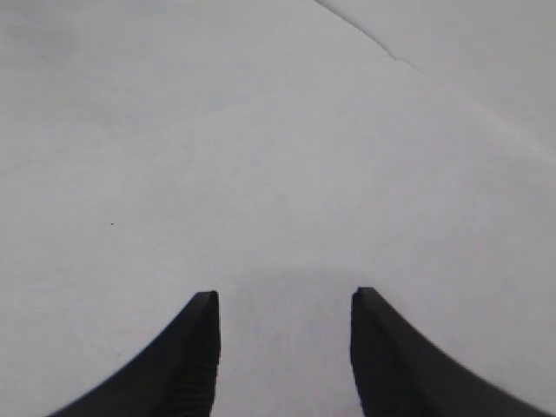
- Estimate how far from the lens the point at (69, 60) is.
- 36.5cm
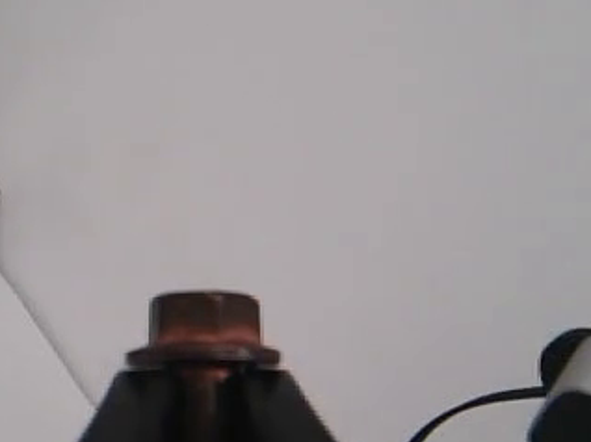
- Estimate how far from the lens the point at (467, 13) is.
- 73.7cm
